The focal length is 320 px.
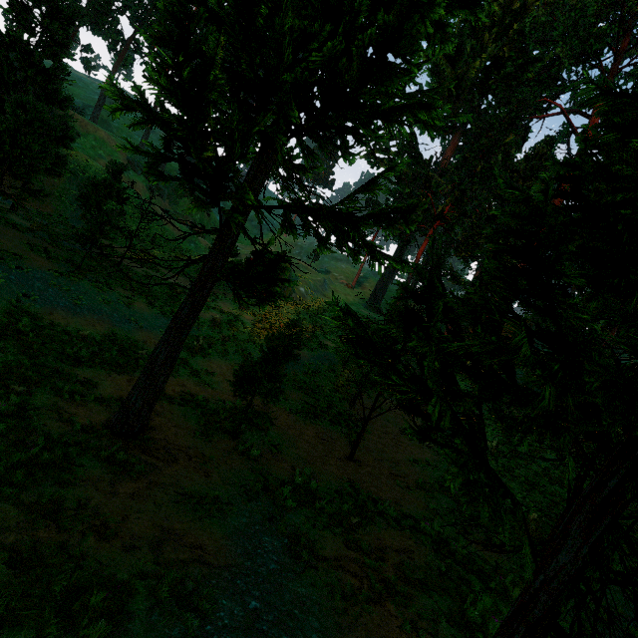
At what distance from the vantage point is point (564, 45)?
31.8 meters

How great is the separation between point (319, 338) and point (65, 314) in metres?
16.5

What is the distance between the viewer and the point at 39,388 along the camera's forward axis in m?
8.09

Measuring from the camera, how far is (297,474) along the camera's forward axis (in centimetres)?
896

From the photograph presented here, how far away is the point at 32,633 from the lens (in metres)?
3.10

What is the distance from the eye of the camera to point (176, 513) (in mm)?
5754

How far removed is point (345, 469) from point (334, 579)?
585 cm

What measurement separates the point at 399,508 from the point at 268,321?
1820cm

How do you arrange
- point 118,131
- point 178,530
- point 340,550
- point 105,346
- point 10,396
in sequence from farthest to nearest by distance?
1. point 118,131
2. point 105,346
3. point 10,396
4. point 340,550
5. point 178,530

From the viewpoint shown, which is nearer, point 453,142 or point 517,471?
point 517,471

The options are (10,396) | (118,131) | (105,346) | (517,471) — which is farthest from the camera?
(118,131)

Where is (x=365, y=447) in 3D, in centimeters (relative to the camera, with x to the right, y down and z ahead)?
(194, 536, 1334)

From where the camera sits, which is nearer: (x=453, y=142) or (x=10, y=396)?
(x=10, y=396)

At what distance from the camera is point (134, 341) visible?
14.3m

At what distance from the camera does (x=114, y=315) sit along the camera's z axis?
15008 millimetres

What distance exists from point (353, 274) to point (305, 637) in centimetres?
6102

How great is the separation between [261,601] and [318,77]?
28.5 ft

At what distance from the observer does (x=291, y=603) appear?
4617 millimetres

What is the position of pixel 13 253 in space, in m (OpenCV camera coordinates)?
(-13.40, -2.86, 13.99)

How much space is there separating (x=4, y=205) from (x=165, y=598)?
2852 cm

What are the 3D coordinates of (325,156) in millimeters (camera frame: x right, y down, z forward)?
(156, -3914, 7660)

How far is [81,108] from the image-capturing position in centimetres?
5506

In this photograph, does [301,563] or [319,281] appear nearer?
[301,563]
